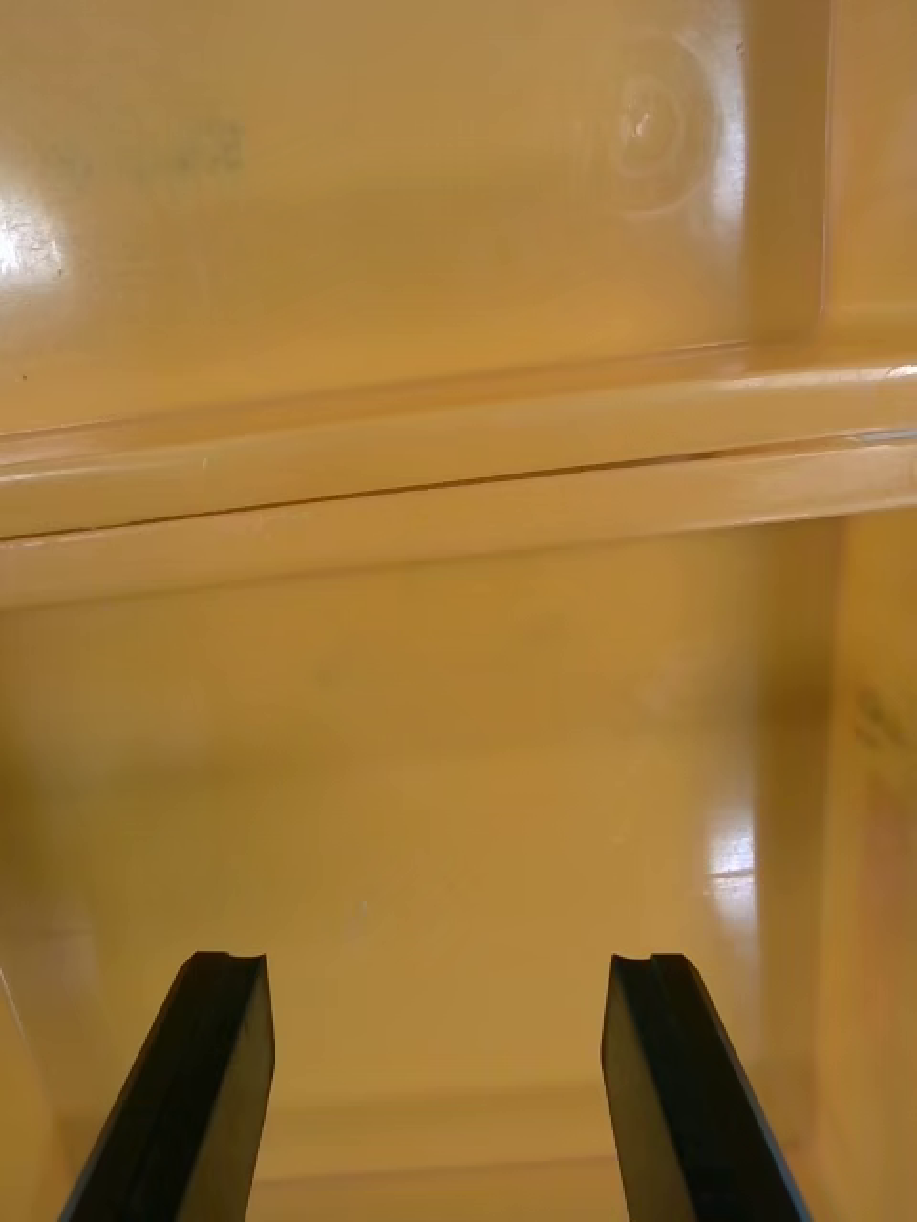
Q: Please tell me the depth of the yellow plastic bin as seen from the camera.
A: Somewhere near 0.157 m.
